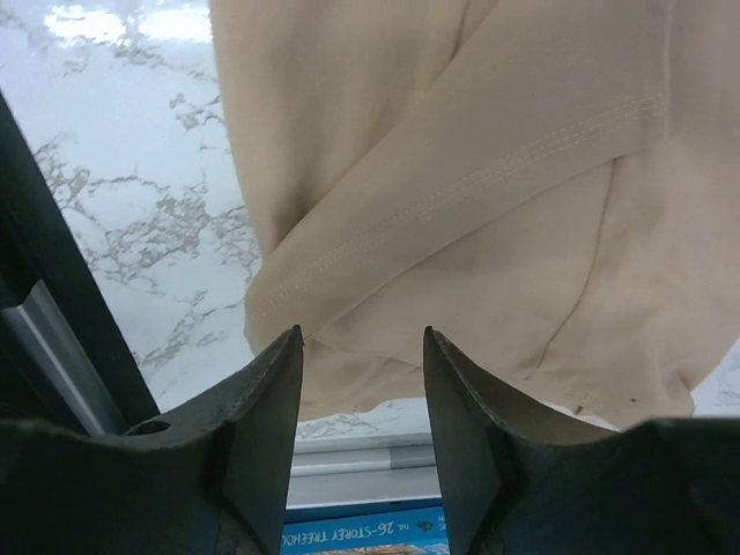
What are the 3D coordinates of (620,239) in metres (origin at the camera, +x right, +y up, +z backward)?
(0.106, 0.016, -0.189)

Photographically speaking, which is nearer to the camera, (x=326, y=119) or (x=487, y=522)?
(x=487, y=522)

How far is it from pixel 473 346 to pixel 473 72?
0.412ft

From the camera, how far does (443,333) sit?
0.212 metres

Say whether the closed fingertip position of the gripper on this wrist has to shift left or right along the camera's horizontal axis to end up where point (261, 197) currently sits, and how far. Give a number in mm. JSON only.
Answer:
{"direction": "left", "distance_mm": 37}

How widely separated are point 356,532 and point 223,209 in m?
0.253

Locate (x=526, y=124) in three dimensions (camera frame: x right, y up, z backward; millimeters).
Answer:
(53, 52, -151)

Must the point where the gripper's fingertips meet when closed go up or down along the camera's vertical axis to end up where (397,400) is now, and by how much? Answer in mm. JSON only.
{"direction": "down", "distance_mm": 53}

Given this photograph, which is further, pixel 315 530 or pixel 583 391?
pixel 315 530

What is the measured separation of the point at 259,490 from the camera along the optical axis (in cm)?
8.8

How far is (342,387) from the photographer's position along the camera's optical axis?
224mm

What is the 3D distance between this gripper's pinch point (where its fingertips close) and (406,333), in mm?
61

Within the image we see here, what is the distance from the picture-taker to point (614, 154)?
161 mm

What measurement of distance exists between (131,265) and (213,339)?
0.056 metres

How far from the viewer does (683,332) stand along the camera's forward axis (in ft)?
0.688

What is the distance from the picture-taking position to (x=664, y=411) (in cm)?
22.9

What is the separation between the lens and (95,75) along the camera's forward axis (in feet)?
0.494

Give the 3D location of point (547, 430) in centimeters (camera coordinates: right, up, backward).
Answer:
(2.8, -2.3, -6.9)

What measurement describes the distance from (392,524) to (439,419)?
24.2cm

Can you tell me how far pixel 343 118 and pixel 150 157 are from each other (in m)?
0.075

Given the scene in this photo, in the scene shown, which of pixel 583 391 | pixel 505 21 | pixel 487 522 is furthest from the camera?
pixel 583 391

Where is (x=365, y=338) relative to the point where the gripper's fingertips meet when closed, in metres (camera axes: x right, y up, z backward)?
(0.001, -0.006, -0.054)

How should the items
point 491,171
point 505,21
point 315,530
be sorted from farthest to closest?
point 315,530, point 491,171, point 505,21

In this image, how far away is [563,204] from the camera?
17.9cm

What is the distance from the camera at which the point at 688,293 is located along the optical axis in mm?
200

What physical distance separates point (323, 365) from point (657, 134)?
0.537 feet

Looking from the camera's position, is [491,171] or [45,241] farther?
[45,241]
